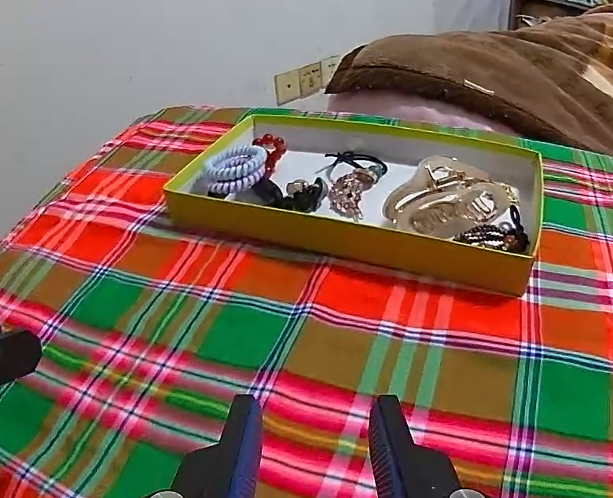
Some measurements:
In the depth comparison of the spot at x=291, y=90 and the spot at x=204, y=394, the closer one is the spot at x=204, y=394.
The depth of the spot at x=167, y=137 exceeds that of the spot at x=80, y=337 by 231 mm.
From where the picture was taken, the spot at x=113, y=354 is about 281 mm away.
